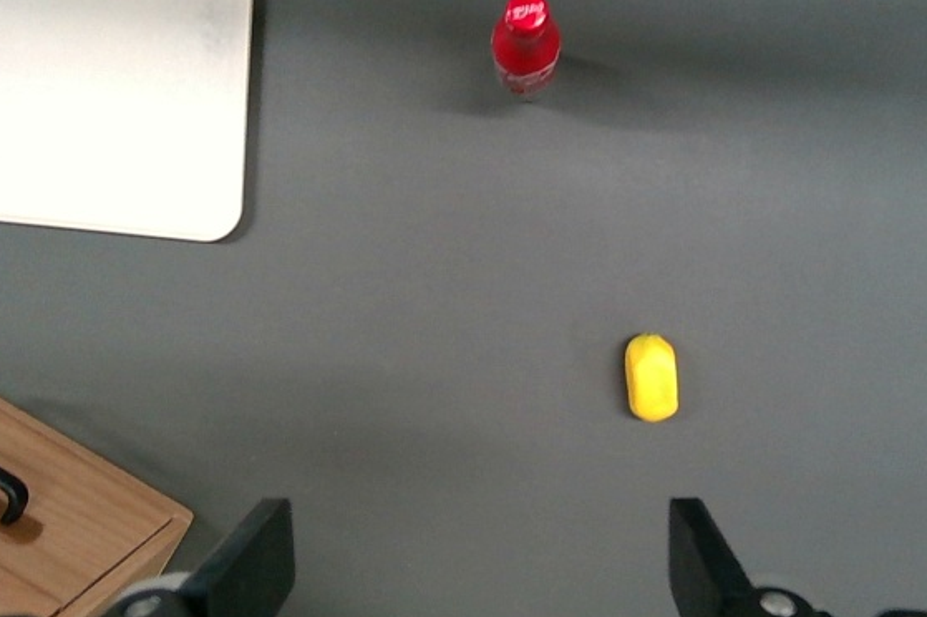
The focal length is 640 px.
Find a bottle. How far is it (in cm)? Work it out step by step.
Pixel: (526, 40)
Opposite edges: (491, 44), (559, 44)
Size in the image = 559 − 491 = 68 px
True size ≈ 4.8 cm
Distance = focal length × true size ÷ size in the image = 640 × 4.8 ÷ 68 = 45.2 cm
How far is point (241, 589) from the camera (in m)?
0.114
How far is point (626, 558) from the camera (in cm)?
64.2
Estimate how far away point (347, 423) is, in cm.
62.6
